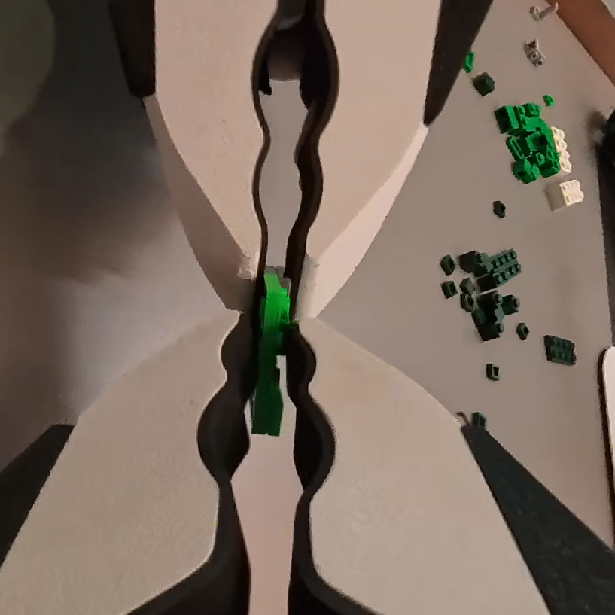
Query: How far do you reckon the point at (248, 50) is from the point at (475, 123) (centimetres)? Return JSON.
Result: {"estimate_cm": 29.0}
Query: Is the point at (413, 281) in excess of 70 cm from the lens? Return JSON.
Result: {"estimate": false}
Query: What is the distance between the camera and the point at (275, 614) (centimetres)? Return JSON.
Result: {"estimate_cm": 19.8}
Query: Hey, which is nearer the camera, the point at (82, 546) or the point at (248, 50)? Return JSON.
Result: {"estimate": "point at (82, 546)"}
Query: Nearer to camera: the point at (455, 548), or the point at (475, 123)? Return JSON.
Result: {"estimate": "point at (455, 548)"}
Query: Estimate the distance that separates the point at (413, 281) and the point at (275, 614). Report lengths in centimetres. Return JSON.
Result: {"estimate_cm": 17.2}
